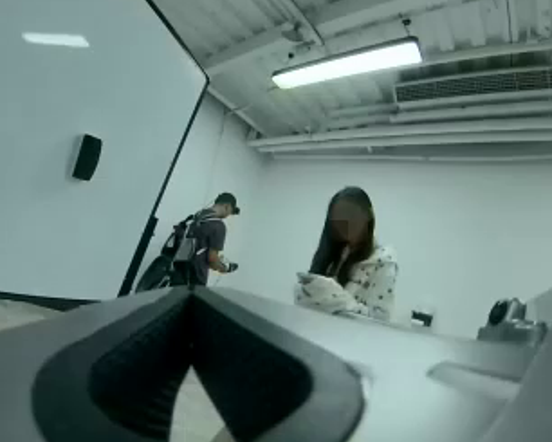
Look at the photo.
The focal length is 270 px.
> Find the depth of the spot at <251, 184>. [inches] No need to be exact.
131in
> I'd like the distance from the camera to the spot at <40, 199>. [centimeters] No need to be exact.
42cm
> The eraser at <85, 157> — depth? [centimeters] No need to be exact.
48cm
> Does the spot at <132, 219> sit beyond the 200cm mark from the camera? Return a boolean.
false
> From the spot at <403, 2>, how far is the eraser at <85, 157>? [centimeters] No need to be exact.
175cm
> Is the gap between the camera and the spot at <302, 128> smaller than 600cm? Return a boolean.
true
